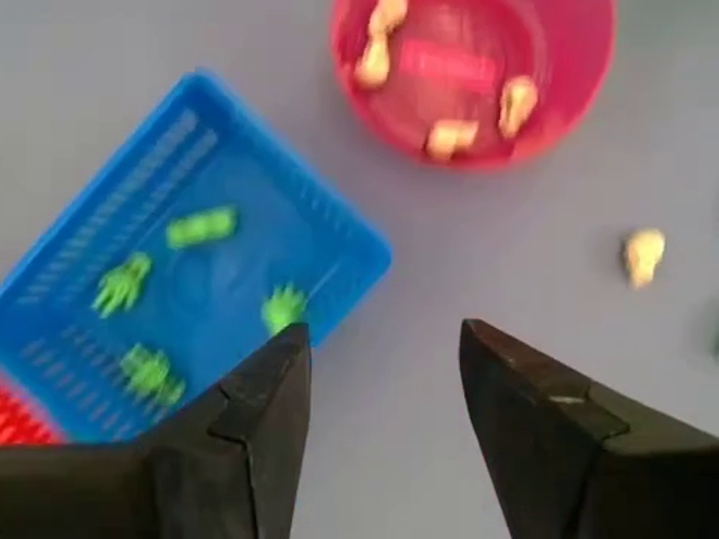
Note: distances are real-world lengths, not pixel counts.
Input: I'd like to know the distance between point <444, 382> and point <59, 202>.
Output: Around 0.224 meters.
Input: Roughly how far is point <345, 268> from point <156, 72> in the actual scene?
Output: Around 0.142 meters.
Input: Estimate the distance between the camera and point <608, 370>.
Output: Around 0.260 meters.
